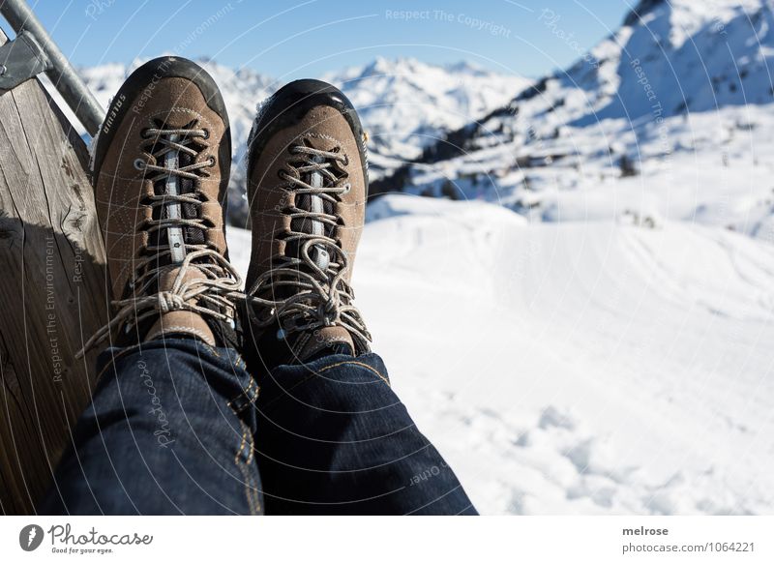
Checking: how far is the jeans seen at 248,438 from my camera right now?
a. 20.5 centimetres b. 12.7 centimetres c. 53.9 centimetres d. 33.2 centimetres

c.

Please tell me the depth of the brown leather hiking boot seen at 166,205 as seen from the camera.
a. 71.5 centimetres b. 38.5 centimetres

a.

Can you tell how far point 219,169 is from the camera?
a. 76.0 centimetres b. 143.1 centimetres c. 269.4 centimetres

a.

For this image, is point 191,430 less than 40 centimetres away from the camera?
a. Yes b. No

b.

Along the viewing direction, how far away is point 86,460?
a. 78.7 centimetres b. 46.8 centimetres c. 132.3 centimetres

b.

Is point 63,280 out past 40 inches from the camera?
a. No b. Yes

a.

